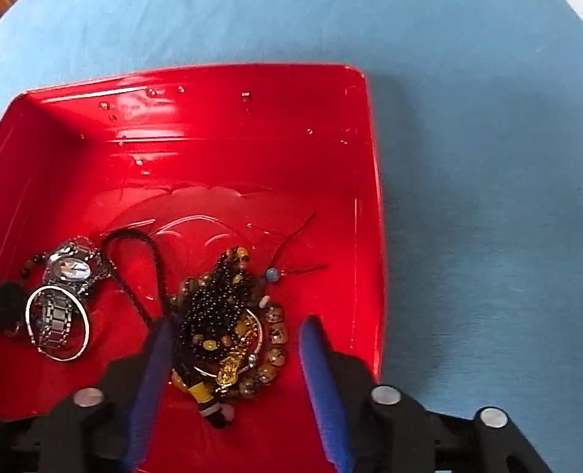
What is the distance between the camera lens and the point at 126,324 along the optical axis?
0.202 metres

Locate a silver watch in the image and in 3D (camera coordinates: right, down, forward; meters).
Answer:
(67, 269), at (-0.132, 0.020, 0.193)

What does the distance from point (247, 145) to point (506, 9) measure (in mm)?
391

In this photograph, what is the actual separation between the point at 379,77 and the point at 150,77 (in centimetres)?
18.0

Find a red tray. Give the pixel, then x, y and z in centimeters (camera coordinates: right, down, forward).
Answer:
[174, 120], at (-7.9, -8.1, 24.2)

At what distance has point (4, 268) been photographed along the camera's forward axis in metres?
0.209

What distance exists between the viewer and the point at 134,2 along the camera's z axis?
36.8 centimetres

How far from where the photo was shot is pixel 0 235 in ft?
0.671

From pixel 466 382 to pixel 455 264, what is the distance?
0.070 m

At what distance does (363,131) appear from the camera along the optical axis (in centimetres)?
19.2

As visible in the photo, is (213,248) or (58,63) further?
(58,63)

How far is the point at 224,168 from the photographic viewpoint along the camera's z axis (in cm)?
24.6

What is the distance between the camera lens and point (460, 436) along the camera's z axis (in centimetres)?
7.1

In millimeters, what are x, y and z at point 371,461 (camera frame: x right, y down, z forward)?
(18, 45, 66)

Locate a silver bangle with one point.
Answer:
(58, 322)

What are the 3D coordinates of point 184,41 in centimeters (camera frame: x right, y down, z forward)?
(-9.8, -18.9, 31.6)

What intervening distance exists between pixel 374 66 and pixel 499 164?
0.427 ft

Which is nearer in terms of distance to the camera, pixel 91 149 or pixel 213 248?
pixel 213 248

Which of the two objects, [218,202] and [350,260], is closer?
[350,260]

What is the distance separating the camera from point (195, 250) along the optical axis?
22.2cm

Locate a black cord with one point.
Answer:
[160,267]
